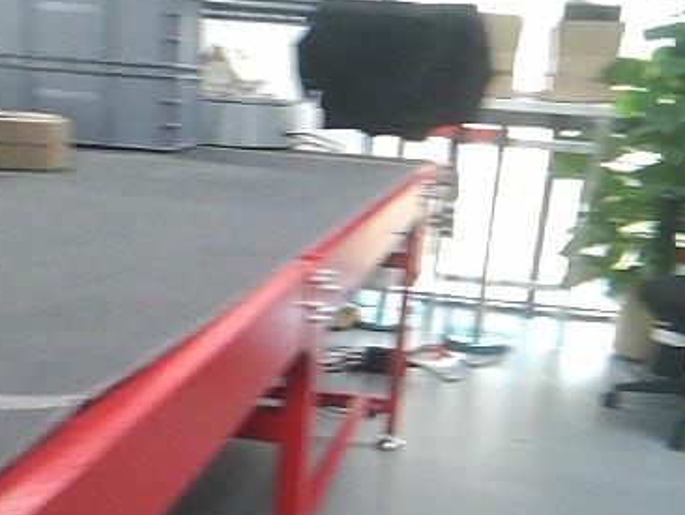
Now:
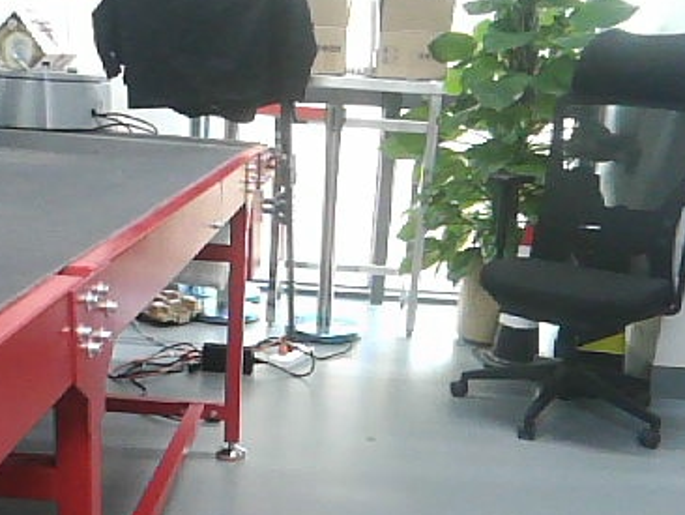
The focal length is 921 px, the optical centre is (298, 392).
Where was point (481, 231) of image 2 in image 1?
[644, 250]
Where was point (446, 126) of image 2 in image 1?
[611, 147]
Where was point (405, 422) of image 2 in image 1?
[552, 432]
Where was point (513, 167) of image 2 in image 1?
[680, 188]
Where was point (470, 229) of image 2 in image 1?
[632, 248]
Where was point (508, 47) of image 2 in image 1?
[683, 72]
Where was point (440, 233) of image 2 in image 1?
[601, 250]
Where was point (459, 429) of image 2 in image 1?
[607, 437]
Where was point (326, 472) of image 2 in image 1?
[471, 473]
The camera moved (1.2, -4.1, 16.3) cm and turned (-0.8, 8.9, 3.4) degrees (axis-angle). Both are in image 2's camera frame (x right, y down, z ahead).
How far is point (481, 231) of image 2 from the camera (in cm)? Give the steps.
In image 1: (644, 250)
Lens distortion: small
Corrected for the turn = (644, 250) rotated by (0.8, -8.9, -3.4) degrees = (480, 228)
Disparity in y = 228 - 231 = -3 px, too small to triangulate
Depth ≈ 343.4 cm
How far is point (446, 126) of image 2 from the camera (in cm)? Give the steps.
In image 1: (611, 147)
Lens distortion: small
Corrected for the turn = (611, 147) rotated by (0.8, -8.9, -3.4) degrees = (445, 129)
Disparity in y = 129 - 126 = 3 px, too small to triangulate
Depth ≈ 339.6 cm
